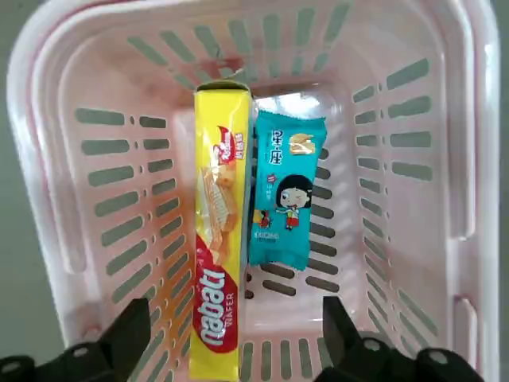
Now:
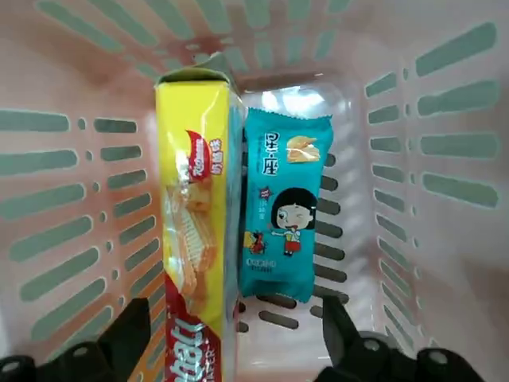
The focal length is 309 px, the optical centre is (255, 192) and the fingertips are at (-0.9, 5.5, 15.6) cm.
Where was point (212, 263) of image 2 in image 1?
[234, 226]
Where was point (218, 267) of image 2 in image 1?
[237, 229]
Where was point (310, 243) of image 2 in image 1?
[307, 220]
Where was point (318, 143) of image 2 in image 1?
[314, 139]
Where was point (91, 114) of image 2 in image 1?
[138, 112]
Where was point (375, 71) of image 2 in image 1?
[360, 82]
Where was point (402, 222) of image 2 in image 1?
[379, 201]
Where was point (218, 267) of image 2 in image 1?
[238, 228]
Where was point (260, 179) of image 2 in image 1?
[267, 167]
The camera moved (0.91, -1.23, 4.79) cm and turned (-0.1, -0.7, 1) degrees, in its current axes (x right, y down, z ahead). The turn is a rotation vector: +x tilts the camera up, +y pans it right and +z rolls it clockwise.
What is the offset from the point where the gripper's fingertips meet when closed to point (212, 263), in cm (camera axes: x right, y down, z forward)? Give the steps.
Match in image 1: (234, 226)
Lens distortion: small
With the camera's turn undone = (234, 226) rotated by (0.1, 0.7, -1) degrees = (238, 226)
Disparity in y = 226 - 263 = -37 px
Pixels from centre = 226 - 192 = 34 px
Depth = (focal length × move down - pixels from centre × move ahead) / disparity = (309 × (-1.23) - 34 × 4.79) / (-37) = (-380.07 - 162.86) / (-37) = -542.93 / (-37) = 14.7 cm
Right of the camera = (x - centre x) × depth / focal length = (212 - 255) × 14.7 / 309 = -2.0 cm
Down from the camera = (y - centre y) × depth / focal length = (263 - 192) × 14.7 / 309 = 3.4 cm
Offset = (right, down, depth) - fingertips = (-2.0, 3.4, 14.7) - (-0.9, 5.5, 15.6) = (-1.1, -2.1, -0.9) cm
Would closing now pinch that exact spot? no
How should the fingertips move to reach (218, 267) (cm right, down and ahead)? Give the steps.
Match in image 1: (237, 229)
Lens distortion: small
With the camera's turn undone = (237, 229) rotated by (0.1, 0.7, -1) degrees = (241, 229)
Disparity in y = 229 - 267 = -38 px
Pixels from centre = 229 - 192 = 37 px
Depth = (focal length × move down - pixels from centre × move ahead) / disparity = (309 × (-1.23) - 37 × 4.79) / (-38) = (-380.07 - 177.23) / (-38) = -557.3 / (-38) = 14.7 cm
Right of the camera = (x - centre x) × depth / focal length = (218 - 255) × 14.7 / 309 = -1.8 cm
Down from the camera = (y - centre y) × depth / focal length = (267 - 192) × 14.7 / 309 = 3.6 cm
Offset = (right, down, depth) - fingertips = (-1.8, 3.6, 14.7) - (-0.9, 5.5, 15.6) = (-0.9, -1.9, -0.9) cm
Would closing now pinch that exact spot? no
